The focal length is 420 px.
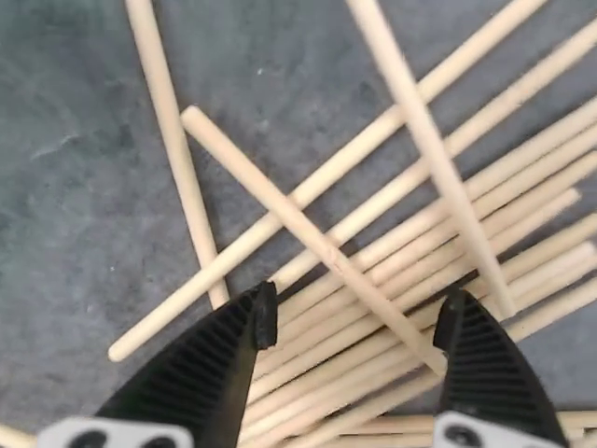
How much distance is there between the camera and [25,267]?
125mm

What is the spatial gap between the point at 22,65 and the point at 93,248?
0.170ft

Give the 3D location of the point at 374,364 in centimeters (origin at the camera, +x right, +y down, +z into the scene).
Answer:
(2.3, 4.8, 14.3)

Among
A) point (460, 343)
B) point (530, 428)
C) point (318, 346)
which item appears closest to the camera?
point (530, 428)

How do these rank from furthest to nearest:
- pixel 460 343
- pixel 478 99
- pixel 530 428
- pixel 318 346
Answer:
pixel 318 346, pixel 478 99, pixel 460 343, pixel 530 428

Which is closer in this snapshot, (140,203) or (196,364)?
(196,364)

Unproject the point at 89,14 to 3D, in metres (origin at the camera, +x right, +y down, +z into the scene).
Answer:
(-0.054, -0.052, 0.104)

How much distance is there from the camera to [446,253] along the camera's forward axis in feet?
0.430

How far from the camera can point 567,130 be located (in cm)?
12.2

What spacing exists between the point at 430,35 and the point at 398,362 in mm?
102

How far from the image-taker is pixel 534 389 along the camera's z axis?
0.085 meters

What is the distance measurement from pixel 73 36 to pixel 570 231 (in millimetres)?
152

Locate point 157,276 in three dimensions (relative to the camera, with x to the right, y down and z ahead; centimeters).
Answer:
(-4.6, 1.6, 13.0)

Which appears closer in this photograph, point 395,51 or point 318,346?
point 395,51

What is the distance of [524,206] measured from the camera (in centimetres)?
12.8

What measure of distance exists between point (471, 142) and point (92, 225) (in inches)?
4.40

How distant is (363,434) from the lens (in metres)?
0.156

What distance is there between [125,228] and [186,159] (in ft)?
0.095

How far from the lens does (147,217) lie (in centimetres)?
12.3

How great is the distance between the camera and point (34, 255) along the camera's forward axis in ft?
0.407

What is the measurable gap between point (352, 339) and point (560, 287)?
0.229ft

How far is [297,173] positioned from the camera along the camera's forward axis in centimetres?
12.2

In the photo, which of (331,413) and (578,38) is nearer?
(578,38)
